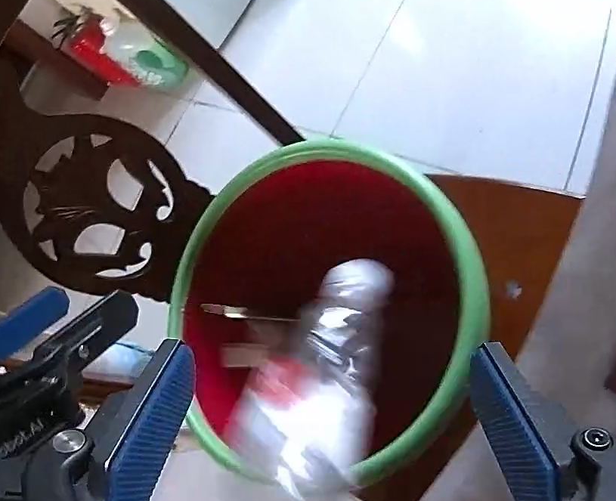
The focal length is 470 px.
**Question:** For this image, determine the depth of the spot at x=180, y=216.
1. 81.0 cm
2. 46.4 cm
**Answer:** 2.

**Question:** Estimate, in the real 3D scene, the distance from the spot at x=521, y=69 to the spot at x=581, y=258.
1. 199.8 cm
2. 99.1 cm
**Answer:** 2.

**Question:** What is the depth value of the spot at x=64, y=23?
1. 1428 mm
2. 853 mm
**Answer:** 1.

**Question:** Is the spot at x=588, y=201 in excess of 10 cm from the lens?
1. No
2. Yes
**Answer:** 2.

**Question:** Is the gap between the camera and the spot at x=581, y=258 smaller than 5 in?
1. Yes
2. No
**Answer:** 2.

